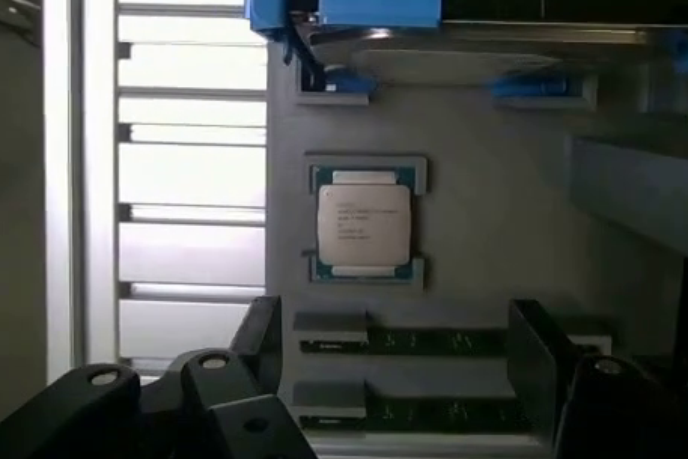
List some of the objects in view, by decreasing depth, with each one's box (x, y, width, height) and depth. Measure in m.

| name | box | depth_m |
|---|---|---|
| gray fixture plate | [266, 48, 416, 351] | 0.282 |
| green circuit board | [300, 391, 230, 42] | 0.278 |
| gray plastic block | [303, 251, 123, 42] | 0.277 |
| gray plastic block | [292, 381, 74, 37] | 0.276 |
| green circuit board | [301, 327, 206, 31] | 0.274 |
| gray plastic block | [306, 154, 122, 42] | 0.272 |
| gray plastic block | [294, 312, 75, 31] | 0.272 |
| gray plastic block | [494, 75, 104, 36] | 0.242 |

